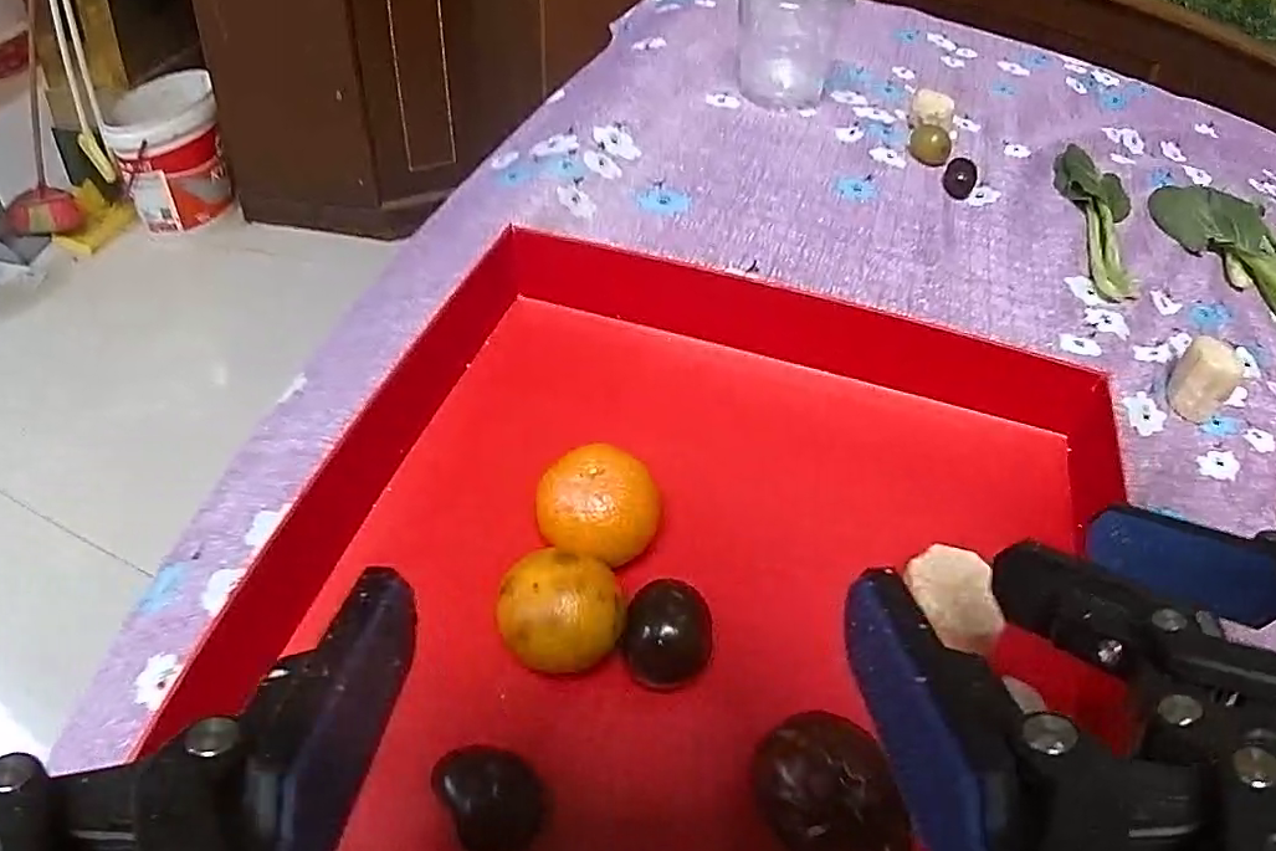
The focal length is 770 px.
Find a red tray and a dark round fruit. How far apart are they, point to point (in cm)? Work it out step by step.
Red tray: pixel (810, 441), depth ≈ 25.8 cm
Dark round fruit: pixel (666, 642), depth ≈ 18.3 cm
Difference across the image ≈ 6.9 cm
Depth difference = 25.8 - 18.3 = 7.5 cm
Total distance = √(difference across the image² + depth difference²) = √(6.9² + 7.5²) = 10.2 cm
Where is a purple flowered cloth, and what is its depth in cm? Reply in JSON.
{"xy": [651, 155], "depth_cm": 39.4}
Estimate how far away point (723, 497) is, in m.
0.239
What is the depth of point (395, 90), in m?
1.391
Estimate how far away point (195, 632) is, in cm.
19.4
